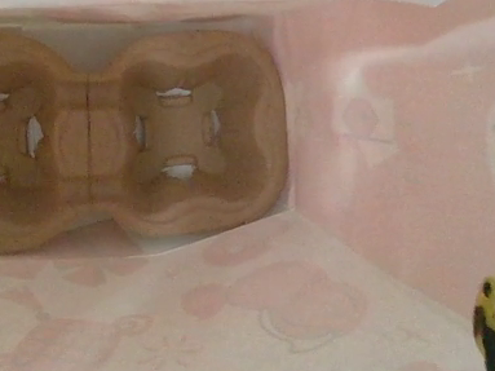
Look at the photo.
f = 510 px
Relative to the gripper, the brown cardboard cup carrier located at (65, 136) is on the left.
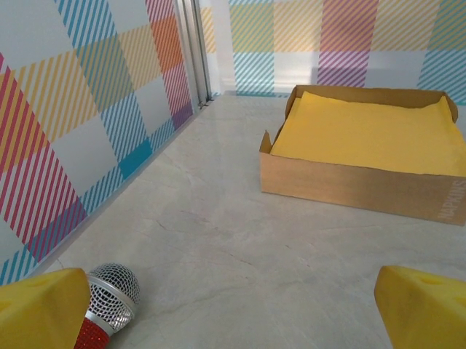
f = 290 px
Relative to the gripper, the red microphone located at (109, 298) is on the left.
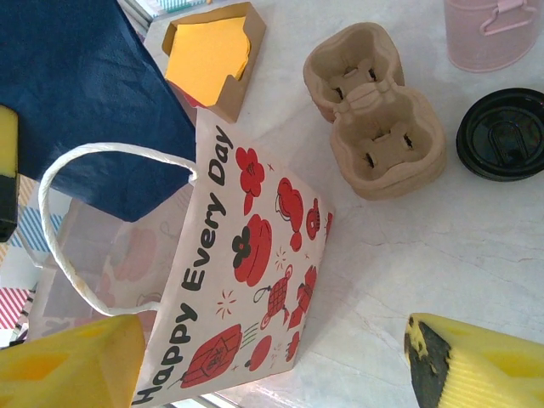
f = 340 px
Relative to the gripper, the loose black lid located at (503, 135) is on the right.
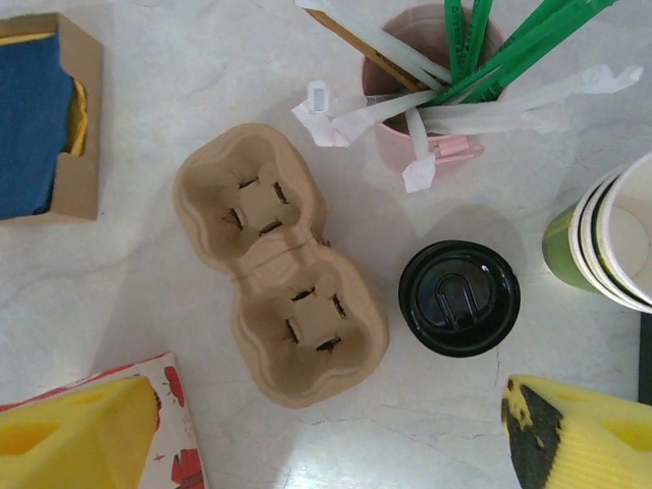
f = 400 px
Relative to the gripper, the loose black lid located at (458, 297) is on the right.
